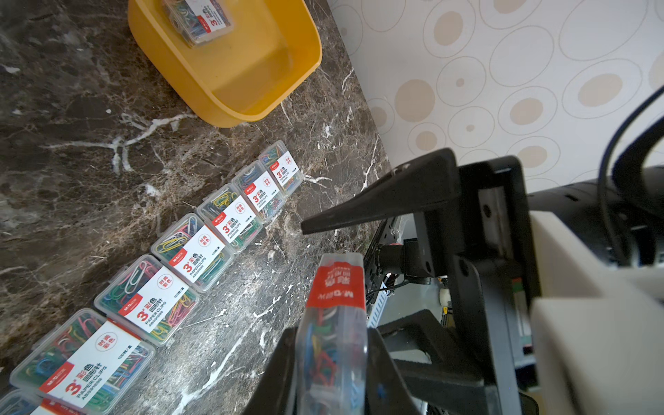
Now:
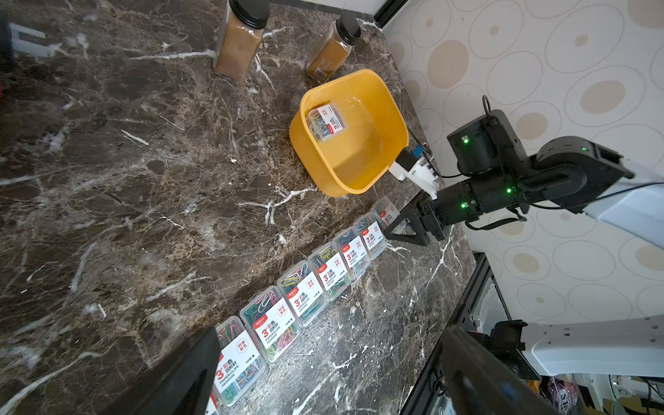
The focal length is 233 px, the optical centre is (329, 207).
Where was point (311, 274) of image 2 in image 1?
[204, 228]
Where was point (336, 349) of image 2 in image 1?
[256, 298]
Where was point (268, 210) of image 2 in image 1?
[115, 151]
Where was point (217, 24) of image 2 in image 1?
out of view
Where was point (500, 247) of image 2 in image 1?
hidden
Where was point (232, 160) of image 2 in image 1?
[10, 69]
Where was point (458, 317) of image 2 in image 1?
[381, 234]
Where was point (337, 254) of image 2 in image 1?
[239, 198]
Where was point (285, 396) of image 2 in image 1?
[196, 366]
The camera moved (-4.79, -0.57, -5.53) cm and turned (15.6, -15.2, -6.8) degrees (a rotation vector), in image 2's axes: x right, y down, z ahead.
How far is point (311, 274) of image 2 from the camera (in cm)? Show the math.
Same point in image 1: (204, 228)
Lens distortion: small
Without the rotation = (204, 228) rotated by (-15.6, 15.2, 6.8) degrees = (266, 279)
Disparity in x = 266 - 311 = -45 px
Pixels from centre = 266 - 329 = -63 px
Depth = (focal length × move right - pixels from centre × move ahead) / disparity = (233 × (-4.79) - (-63) × (-5.53)) / (-45) = (-1116.07 - 348.39) / (-45) = -1464.46 / (-45) = 32.5 cm
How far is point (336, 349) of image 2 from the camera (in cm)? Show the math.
Same point in image 1: (256, 298)
Lens distortion: small, but non-square pixels can throw off triangulation
Estimated depth ≈ 34.9 cm
